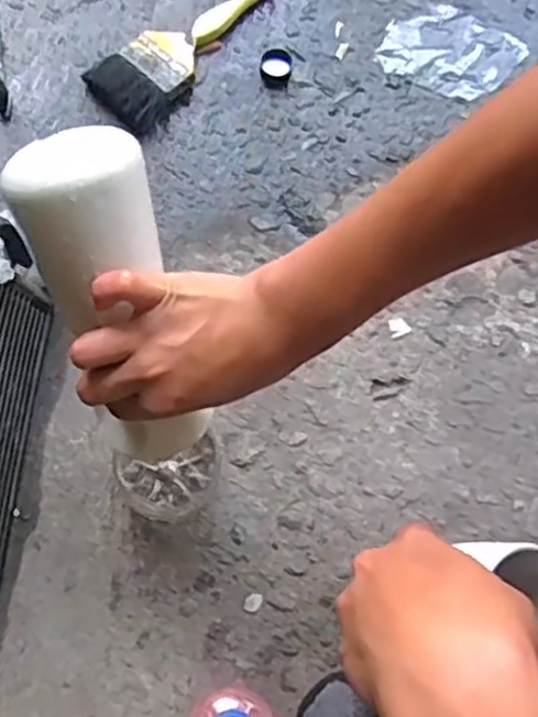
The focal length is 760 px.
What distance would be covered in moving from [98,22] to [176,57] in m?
0.09

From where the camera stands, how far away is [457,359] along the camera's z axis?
0.64 metres

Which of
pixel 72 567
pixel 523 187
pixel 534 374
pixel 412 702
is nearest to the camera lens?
pixel 412 702

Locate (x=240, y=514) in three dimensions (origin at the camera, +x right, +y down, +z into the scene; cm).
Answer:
(-2.3, 12.0, 58.2)

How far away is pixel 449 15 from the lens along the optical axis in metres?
0.74

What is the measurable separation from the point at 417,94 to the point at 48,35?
0.35 meters

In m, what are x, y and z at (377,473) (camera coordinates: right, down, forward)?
(0.083, 0.090, 0.602)

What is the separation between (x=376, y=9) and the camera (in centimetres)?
74.6

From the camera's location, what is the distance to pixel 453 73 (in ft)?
2.38

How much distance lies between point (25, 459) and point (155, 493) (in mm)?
107

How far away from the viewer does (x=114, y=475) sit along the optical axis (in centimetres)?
57.7

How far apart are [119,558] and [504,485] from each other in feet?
0.98

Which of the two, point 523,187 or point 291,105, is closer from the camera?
point 523,187

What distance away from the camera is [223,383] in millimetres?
398

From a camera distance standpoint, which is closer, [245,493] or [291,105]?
[245,493]

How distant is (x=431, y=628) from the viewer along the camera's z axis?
0.26 meters

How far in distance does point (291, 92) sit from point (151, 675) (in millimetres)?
516

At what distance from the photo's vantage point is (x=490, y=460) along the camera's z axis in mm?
610

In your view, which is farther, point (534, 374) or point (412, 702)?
point (534, 374)

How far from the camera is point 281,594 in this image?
0.57 meters

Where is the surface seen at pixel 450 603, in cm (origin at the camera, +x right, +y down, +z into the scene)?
(6.2, 8.6, 27.2)

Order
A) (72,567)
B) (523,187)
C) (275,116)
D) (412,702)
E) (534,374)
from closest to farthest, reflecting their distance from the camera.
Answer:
1. (412,702)
2. (523,187)
3. (72,567)
4. (534,374)
5. (275,116)

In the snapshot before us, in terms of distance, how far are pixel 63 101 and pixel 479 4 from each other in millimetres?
404
